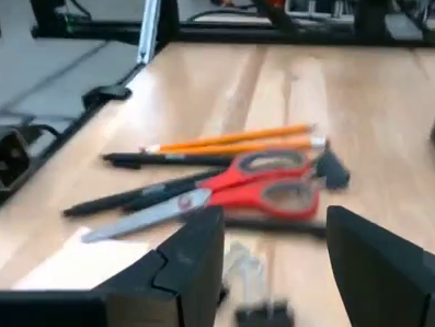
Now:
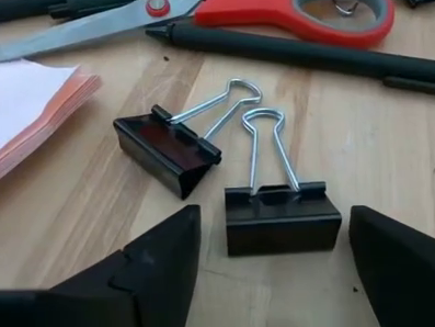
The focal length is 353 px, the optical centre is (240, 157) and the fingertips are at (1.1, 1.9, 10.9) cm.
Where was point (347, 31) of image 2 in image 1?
[293, 209]
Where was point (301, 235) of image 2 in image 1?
out of view
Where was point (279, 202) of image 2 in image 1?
[263, 315]
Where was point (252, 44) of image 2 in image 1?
[241, 221]
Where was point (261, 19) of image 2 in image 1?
[245, 204]
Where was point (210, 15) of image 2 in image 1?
[215, 205]
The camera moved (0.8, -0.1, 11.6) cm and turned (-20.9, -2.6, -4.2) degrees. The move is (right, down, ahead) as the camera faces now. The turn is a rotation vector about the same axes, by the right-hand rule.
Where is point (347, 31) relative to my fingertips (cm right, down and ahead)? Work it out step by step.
Match in image 1: (293, 209)
Lens distortion: small
Without the rotation = (293, 209) rotated by (20.9, 2.6, 4.2) degrees = (311, 83)
Shift in y = 83 - 31 = 52 px
Pixels from centre = 83 - 157 = -74 px
Depth = (focal length * move down - pixels from centre * move ahead) / shift = (353 * (-0.1) - (-74) * 11.6) / 52 = (-35.3 - (-858.4)) / 52 = 823.1 / 52 = 15.8 cm
Right of the camera = (x - centre x) * depth / focal length = (347 - 240) * 15.8 / 353 = 4.8 cm
Down from the camera = (y - centre y) * depth / focal length = (31 - 157) * 15.8 / 353 = -5.6 cm
From the fingertips = (right, down, depth) - fingertips = (4.8, -5.6, 15.8) - (1.1, 1.9, 10.9) = (3.7, -7.5, 4.9) cm
If I closed now, would that point be between the fingertips? no
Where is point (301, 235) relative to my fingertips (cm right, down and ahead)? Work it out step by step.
Match in image 1: out of view, so can't triangulate
Depth by eye: about 10.2 cm
Right of the camera = (x - centre x) * depth / focal length = (301 - 240) * 10.2 / 353 = 1.8 cm
Down from the camera = (y - centre y) * depth / focal length = (235 - 157) * 10.2 / 353 = 2.3 cm
From the fingertips = (right, down, depth) - fingertips = (1.8, 2.3, 10.2) - (1.1, 1.9, 10.9) = (0.7, 0.4, -0.7) cm
If I closed now, would that point be between the fingertips? yes
